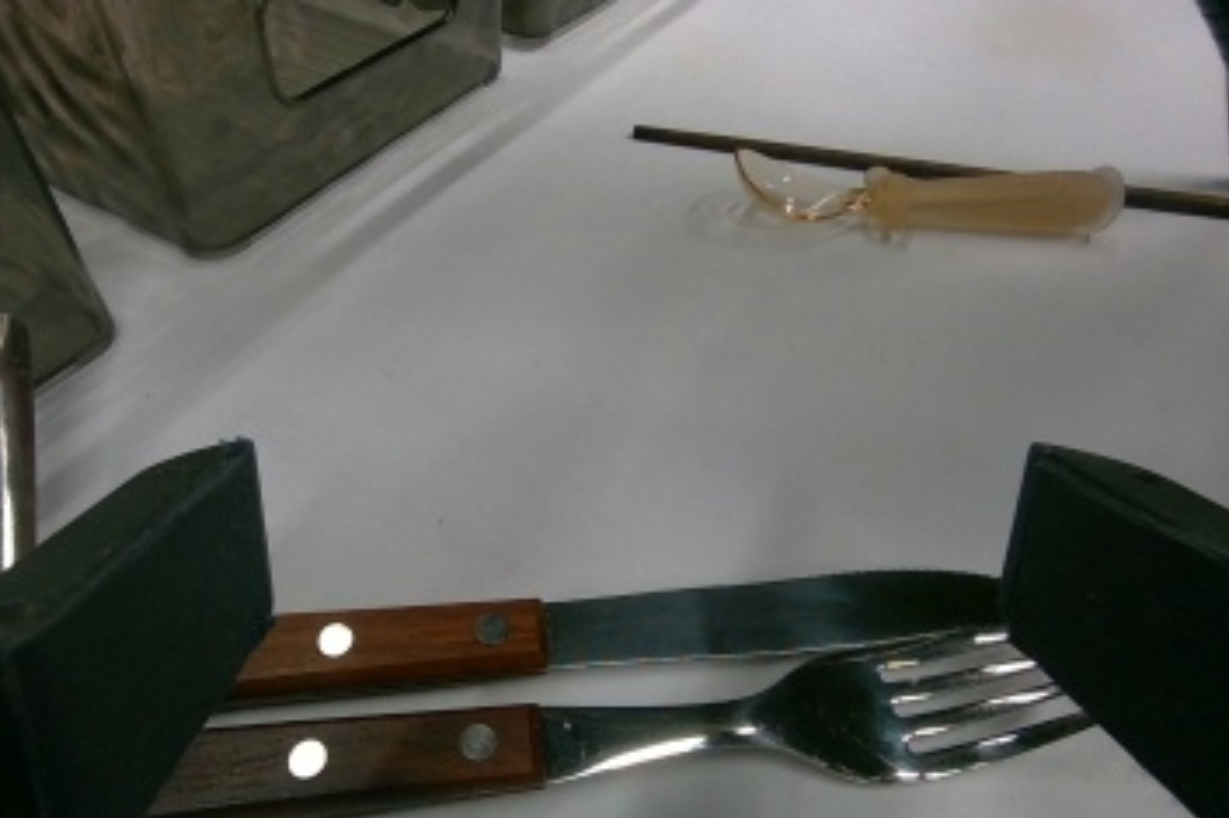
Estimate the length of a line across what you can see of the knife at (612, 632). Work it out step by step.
True size ≈ 1.2 cm
Edges: (610, 596), (615, 662)
Size in pixels = √((615 − 610)² + (662 − 596)²) = 66 px
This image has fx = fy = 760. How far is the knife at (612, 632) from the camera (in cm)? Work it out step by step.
Distance = focal length × true size ÷ size in pixels = 760 × 1.2 ÷ 66 = 13.8 cm
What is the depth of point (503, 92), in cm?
28.8
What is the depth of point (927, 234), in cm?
24.5
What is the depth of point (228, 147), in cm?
19.7
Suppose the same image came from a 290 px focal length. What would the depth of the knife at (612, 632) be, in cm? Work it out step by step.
Distance = focal length × true size ÷ size in pixels = 290 × 1.2 ÷ 66 = 5.3 cm
